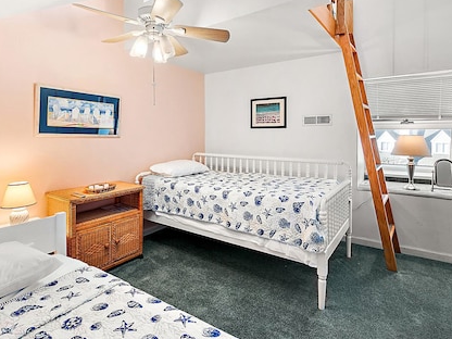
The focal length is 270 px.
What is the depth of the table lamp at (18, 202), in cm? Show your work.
Opposite edges: (18, 181), (18, 223)
True size ≈ 32.8 cm
Size in the image = 223 - 181 = 42 px
Distance from the camera = focal length · true size / size in the image = 270 · 32.8 / 42 = 210.9 cm
